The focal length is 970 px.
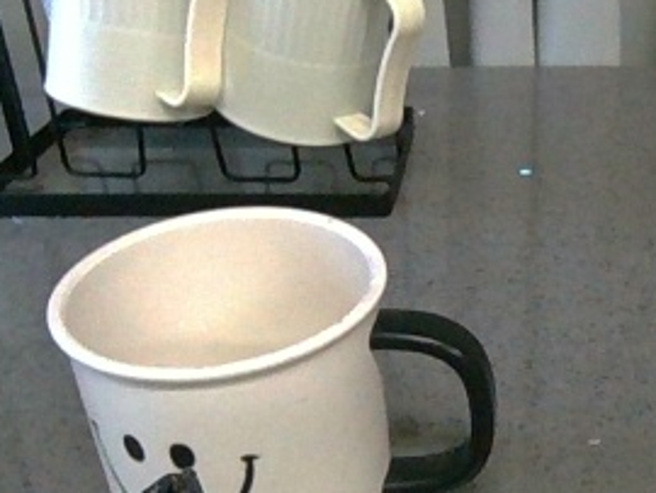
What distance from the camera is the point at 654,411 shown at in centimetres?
34.6

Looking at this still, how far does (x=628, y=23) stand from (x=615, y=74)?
0.049 meters

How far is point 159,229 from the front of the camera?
0.318 m

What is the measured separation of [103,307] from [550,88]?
445 mm

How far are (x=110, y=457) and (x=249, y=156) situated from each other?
0.320 meters

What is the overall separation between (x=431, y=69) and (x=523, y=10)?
0.080 m

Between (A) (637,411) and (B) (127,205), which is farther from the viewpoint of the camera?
(B) (127,205)

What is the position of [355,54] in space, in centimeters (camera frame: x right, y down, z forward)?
(1.4, -8.8, 44.9)

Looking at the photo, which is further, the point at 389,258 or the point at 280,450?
the point at 389,258

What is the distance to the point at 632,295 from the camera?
41.9cm

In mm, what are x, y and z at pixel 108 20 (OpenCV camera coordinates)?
(-98, -103, 464)

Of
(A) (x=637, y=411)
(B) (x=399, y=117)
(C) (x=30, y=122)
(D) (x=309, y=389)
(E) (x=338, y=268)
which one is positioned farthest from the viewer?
(C) (x=30, y=122)

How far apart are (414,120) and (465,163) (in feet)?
0.255

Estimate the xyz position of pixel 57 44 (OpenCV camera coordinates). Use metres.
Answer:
(-0.125, -0.095, 0.483)

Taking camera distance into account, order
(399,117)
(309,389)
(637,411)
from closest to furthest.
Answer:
(309,389) → (637,411) → (399,117)

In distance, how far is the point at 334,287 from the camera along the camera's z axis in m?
0.318

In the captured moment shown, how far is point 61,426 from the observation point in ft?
1.239

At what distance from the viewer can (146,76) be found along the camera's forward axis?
18.59 inches

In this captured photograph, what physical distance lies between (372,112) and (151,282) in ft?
0.539

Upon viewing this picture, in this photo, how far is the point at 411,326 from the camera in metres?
0.279

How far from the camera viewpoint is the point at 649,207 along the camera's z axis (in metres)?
0.493

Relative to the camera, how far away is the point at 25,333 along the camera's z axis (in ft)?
1.440

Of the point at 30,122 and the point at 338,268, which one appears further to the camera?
the point at 30,122
